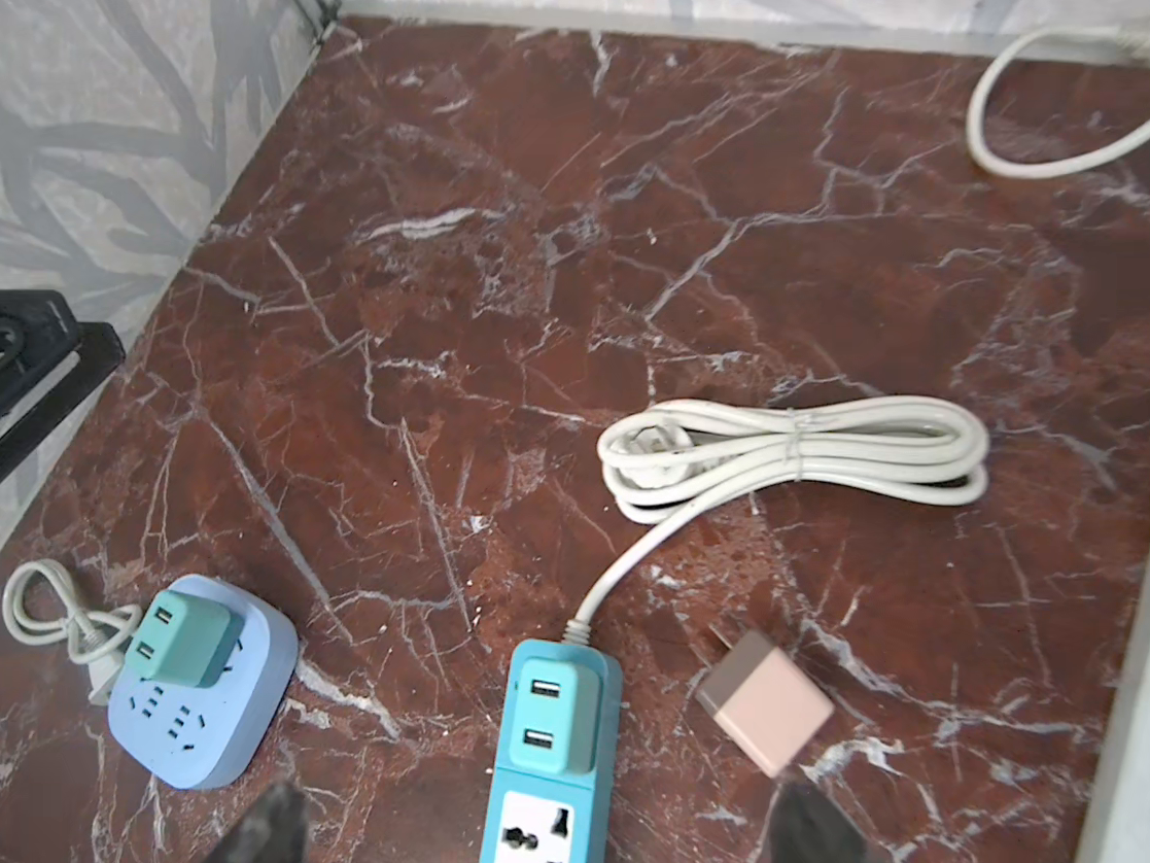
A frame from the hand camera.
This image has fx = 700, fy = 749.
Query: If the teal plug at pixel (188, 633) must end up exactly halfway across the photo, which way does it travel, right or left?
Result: right
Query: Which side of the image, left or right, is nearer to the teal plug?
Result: left
